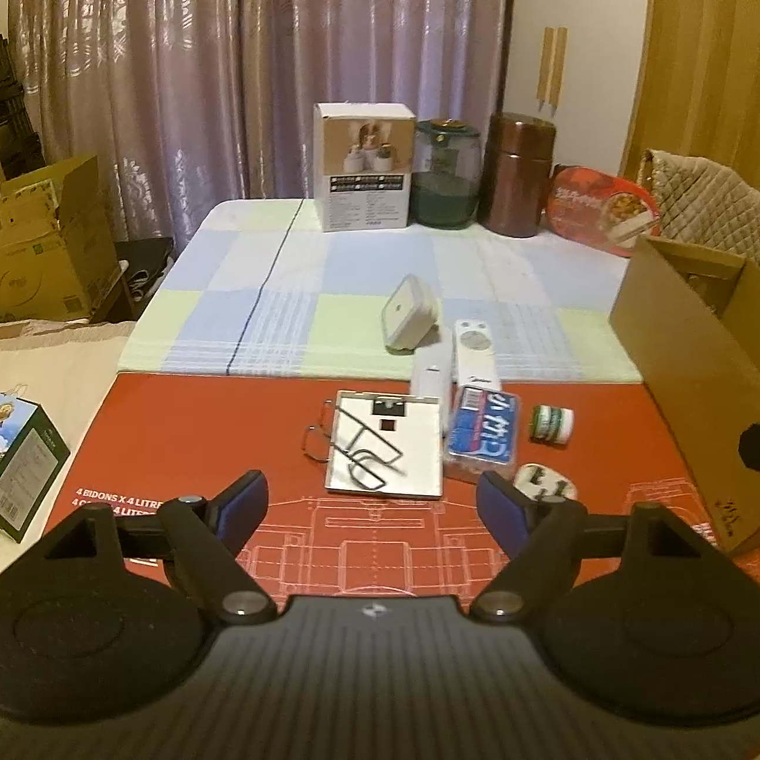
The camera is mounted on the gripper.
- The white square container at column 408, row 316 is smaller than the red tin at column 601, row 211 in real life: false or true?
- true
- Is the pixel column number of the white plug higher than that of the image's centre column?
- yes
